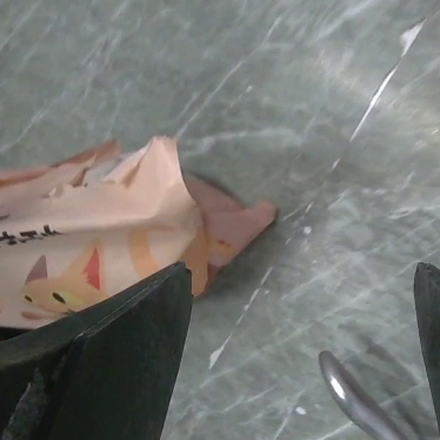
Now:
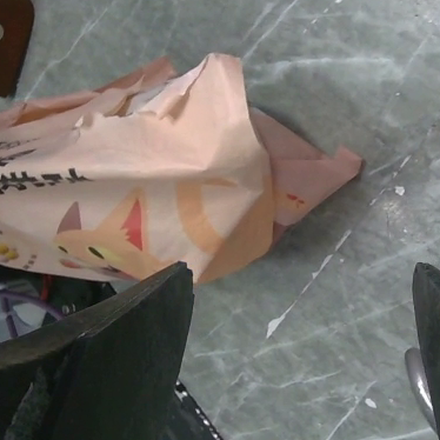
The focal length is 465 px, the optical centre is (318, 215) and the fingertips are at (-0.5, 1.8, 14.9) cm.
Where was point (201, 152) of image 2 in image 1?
[149, 205]
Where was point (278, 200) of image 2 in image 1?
[210, 245]
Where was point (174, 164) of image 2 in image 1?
[128, 215]
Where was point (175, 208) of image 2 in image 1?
[127, 253]
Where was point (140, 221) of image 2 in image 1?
[98, 266]
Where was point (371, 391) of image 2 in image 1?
[300, 400]
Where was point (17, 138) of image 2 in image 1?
out of view
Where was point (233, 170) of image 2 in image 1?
[172, 216]
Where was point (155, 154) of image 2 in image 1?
[114, 210]
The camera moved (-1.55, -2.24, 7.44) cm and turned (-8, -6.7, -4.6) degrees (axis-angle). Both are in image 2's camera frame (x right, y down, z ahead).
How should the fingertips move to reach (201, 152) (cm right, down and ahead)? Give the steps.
Same point in image 1: (149, 205)
Lens distortion: small
Corrected for the turn = (149, 205) rotated by (8, 6.7, 4.6) degrees = (210, 130)
Parallax in y = 130 - 152 = -22 px
Pixels from centre = 130 - 215 = -85 px
Depth = (focal length × move down - pixels from centre × move ahead) / parallax = (465 × (-2.24) - (-85) × 7.44) / (-22) = (-1041.6 - (-632.4)) / (-22) = -409.2 / (-22) = 18.6 cm
Right of the camera = (x - centre x) × depth / focal length = (201 - 318) × 18.6 / 465 = -4.7 cm
Down from the camera = (y - centre y) × depth / focal length = (152 - 215) × 18.6 / 465 = -2.5 cm
Offset = (right, down, depth) - fingertips = (-4.7, -2.5, 18.6) - (-0.5, 1.8, 14.9) = (-4.2, -4.3, 3.7) cm
Between the fingers? no
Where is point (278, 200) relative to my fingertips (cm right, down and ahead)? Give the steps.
Same point in image 1: (210, 245)
Lens distortion: small
Corrected for the turn = (210, 245) rotated by (8, 6.7, 4.6) degrees = (266, 174)
Parallax in y = 174 - 200 = -26 px
Pixels from centre = 174 - 215 = -41 px
Depth = (focal length × move down - pixels from centre × move ahead) / parallax = (465 × (-2.24) - (-41) × 7.44) / (-26) = (-1041.6 - (-305.04)) / (-26) = -736.56 / (-26) = 28.3 cm
Right of the camera = (x - centre x) × depth / focal length = (278 - 318) × 28.3 / 465 = -2.4 cm
Down from the camera = (y - centre y) × depth / focal length = (200 - 215) × 28.3 / 465 = -0.9 cm
Offset = (right, down, depth) - fingertips = (-2.4, -0.9, 28.3) - (-0.5, 1.8, 14.9) = (-1.9, -2.7, 13.4) cm
Between the fingers? no
